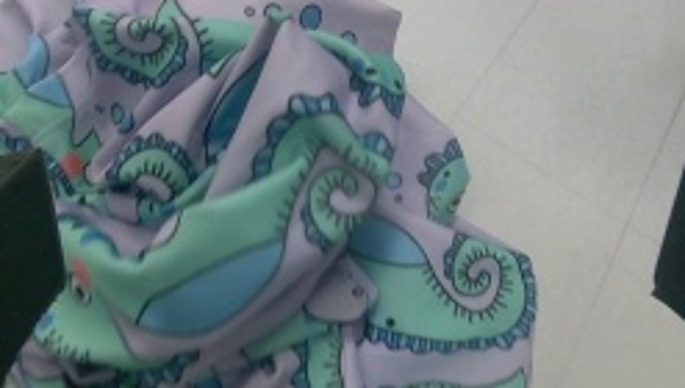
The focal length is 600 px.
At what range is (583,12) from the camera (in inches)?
13.77

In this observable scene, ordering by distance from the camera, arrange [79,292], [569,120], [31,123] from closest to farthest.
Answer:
[79,292] < [31,123] < [569,120]

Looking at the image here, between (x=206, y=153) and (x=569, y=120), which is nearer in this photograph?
(x=206, y=153)

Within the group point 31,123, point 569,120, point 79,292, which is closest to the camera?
point 79,292

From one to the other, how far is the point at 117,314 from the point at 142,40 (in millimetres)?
73

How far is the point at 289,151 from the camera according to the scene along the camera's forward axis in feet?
0.464

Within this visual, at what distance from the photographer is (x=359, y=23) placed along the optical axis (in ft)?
0.658

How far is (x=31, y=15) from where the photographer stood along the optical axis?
0.721ft

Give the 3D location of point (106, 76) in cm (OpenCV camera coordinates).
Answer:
(-6.7, -3.3, 17.0)

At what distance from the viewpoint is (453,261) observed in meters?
0.192

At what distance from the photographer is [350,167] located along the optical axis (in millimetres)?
144

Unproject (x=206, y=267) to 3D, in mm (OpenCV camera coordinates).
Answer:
(-30, 16, 131)

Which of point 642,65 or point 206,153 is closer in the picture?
point 206,153

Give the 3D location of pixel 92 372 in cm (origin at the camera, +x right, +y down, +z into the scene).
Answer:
(-7.3, 5.2, 17.1)

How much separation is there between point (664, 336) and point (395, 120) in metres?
0.174

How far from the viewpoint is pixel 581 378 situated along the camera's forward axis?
9.13 inches

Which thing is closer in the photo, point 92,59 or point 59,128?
point 92,59

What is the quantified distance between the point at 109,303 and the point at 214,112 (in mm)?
55

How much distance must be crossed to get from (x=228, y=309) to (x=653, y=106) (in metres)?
0.273

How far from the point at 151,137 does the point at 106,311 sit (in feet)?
0.153

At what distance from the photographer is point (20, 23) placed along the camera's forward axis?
0.225 meters

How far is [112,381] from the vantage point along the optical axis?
0.178 metres

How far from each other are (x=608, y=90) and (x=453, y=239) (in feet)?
0.587
